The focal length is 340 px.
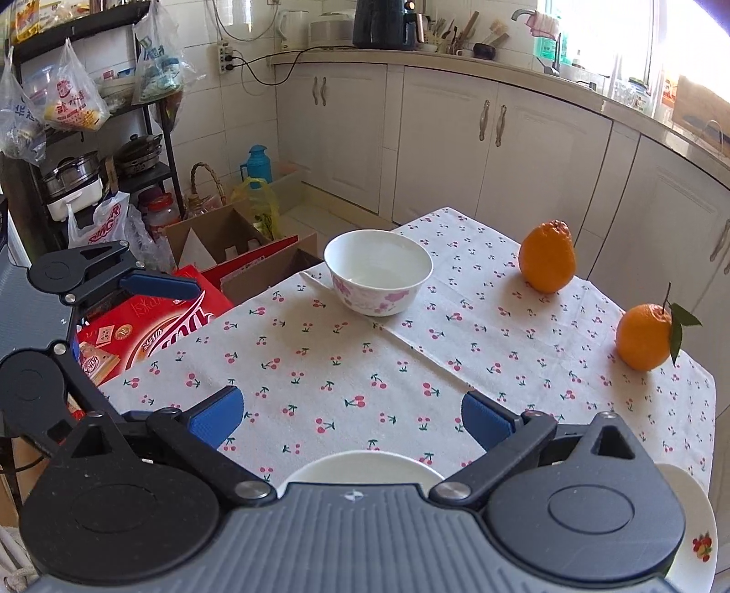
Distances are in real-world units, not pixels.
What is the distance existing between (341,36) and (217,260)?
117.0 cm

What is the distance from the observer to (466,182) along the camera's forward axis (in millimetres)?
1085

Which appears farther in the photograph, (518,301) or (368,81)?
(368,81)

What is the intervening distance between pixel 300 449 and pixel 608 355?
0.362m

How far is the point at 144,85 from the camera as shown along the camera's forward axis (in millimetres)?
799

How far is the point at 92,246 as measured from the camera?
0.182 m

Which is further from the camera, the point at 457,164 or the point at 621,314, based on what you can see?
the point at 457,164

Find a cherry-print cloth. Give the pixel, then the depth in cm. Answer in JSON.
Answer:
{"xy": [365, 365], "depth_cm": 31.4}

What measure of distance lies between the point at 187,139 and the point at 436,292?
1.569m

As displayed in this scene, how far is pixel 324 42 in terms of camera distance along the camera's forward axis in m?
1.221

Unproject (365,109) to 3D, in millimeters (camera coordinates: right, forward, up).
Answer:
(44, 1218, 838)

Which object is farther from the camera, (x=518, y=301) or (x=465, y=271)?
(x=465, y=271)

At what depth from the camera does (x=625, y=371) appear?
1.009 ft

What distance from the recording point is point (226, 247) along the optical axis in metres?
1.079

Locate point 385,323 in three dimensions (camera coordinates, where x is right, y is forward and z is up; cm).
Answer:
(3.2, 35.2, -1.0)

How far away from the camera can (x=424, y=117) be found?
1057mm

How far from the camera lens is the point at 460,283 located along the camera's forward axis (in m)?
0.408

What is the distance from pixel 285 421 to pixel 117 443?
8.26 inches
